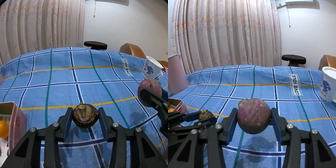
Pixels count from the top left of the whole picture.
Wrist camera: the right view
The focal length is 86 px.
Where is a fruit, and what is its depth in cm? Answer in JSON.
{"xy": [254, 115], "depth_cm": 9.5}
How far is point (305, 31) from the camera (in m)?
1.600
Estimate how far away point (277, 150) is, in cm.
12.2
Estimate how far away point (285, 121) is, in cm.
8.2
